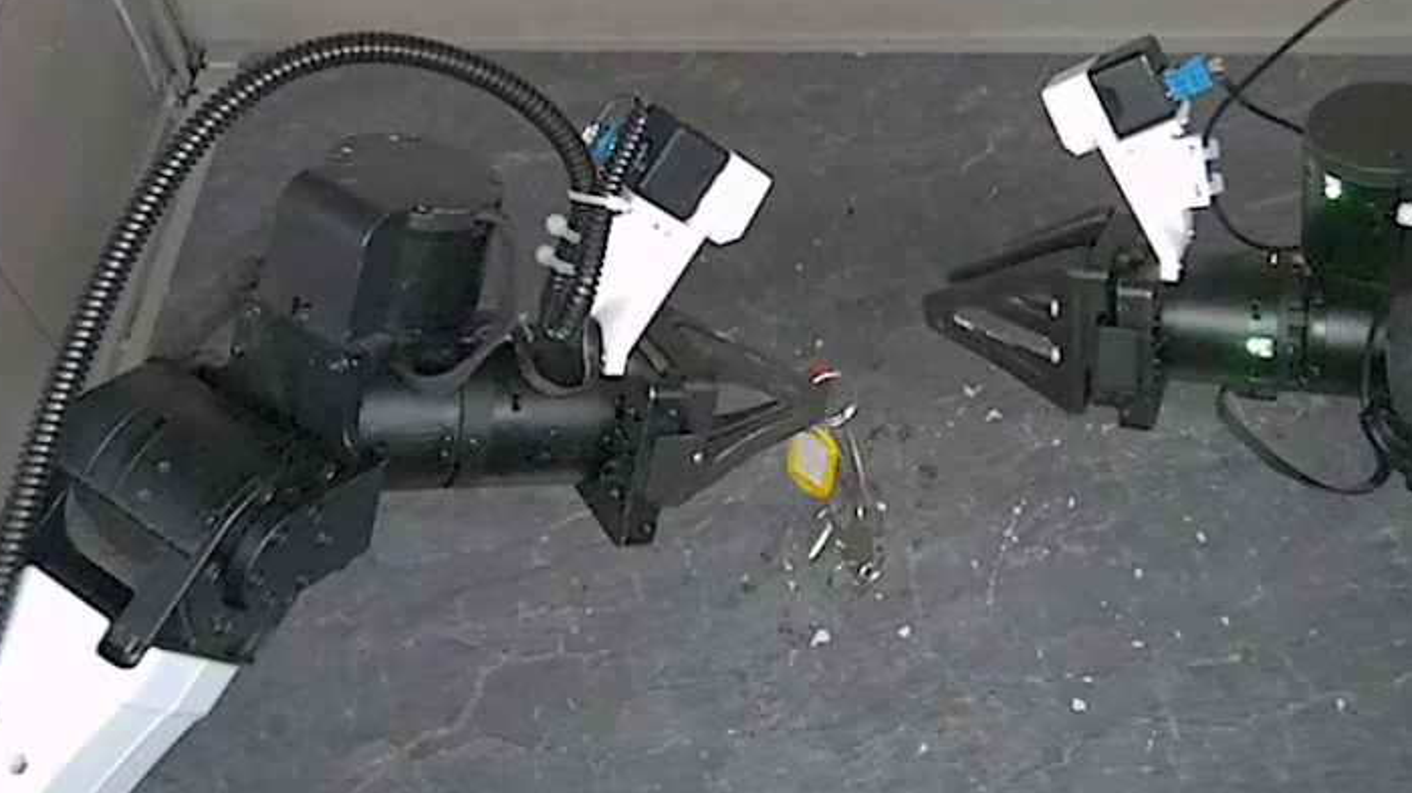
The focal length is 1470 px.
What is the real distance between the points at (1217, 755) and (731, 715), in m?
0.288
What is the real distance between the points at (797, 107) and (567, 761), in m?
0.532
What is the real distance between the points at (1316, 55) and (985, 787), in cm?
67.0
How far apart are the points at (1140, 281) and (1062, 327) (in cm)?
4.8
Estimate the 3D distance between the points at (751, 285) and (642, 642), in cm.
27.7
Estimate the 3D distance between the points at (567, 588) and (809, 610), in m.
0.155
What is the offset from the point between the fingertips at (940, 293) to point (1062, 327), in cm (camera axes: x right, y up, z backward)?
4.5, -1.0, 4.9
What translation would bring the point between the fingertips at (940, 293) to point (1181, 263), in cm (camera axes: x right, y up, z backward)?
9.3, 1.7, 5.5
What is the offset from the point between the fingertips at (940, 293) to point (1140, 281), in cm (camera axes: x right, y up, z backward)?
7.0, 1.1, 8.5
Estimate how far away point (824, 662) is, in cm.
90.1
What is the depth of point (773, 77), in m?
1.212
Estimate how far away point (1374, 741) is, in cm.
87.6
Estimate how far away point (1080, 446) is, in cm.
100.0
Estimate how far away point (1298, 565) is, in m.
0.940
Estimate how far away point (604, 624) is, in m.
0.919
